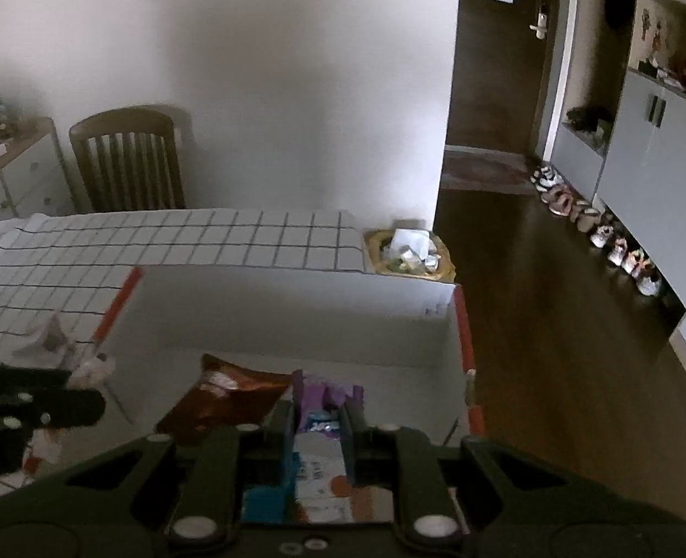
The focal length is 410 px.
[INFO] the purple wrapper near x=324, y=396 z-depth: 14.8 centimetres
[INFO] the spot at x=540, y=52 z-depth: 226.3 centimetres
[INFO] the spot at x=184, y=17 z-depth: 90.7 centimetres
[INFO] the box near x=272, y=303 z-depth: 34.1 centimetres
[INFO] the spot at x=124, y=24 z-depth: 89.6 centimetres
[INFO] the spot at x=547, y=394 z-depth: 124.5 centimetres
